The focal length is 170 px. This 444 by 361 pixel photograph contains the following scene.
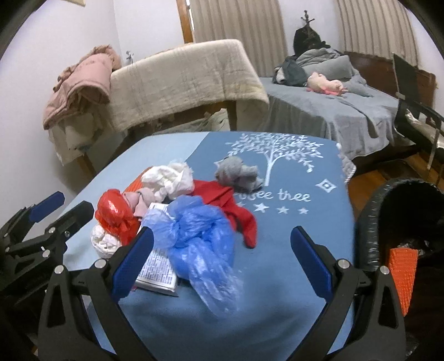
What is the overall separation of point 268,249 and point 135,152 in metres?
0.445

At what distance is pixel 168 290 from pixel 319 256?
12.8 centimetres

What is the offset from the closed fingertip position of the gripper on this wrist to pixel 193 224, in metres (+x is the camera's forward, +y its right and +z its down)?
(0.010, -0.026, 0.000)

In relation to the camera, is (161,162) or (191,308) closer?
(191,308)

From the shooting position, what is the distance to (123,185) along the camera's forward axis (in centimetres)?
32.3

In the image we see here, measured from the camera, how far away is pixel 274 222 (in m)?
0.199

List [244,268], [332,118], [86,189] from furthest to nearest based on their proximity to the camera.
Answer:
[332,118] → [86,189] → [244,268]

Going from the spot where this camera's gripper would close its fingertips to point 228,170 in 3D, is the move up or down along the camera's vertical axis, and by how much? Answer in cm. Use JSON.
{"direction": "up", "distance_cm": 5.2}

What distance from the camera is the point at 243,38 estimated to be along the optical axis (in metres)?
1.873

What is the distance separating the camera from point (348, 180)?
13.67 inches

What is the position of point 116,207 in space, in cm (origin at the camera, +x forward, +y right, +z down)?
(16.4, -12.1, 2.9)

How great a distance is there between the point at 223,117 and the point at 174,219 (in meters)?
2.048

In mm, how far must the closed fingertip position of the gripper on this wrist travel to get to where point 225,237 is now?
19

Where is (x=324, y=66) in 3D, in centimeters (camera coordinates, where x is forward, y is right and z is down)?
(106.2, 92.6, -104.4)

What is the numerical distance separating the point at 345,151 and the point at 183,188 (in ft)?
2.871

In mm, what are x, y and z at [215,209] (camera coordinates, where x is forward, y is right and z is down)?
(156, -7, 26)

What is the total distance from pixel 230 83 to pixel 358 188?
955 mm

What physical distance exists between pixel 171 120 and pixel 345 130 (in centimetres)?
229.9

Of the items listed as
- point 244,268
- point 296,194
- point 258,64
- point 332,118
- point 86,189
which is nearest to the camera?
point 244,268

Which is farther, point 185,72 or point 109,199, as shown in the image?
point 185,72

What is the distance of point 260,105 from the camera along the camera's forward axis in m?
0.607

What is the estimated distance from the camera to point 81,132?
0.530 metres

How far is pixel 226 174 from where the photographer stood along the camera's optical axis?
0.230 m

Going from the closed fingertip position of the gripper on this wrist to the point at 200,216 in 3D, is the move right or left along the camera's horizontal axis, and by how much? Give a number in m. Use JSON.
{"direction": "left", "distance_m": 0.020}

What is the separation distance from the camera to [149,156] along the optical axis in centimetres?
40.7

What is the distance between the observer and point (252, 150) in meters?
0.343
